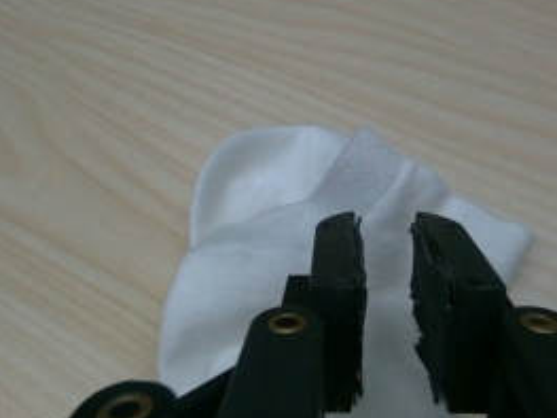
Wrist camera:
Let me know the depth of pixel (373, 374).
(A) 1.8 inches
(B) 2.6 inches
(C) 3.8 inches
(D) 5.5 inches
C
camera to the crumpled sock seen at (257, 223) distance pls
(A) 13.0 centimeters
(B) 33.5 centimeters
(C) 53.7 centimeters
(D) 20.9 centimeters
A
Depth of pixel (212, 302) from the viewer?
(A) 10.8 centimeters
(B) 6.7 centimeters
A
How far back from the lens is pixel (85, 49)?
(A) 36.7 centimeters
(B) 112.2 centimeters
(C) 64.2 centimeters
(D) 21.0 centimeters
D
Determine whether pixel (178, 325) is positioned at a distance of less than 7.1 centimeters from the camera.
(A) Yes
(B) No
B
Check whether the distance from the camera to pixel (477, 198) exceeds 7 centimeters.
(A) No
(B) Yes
B
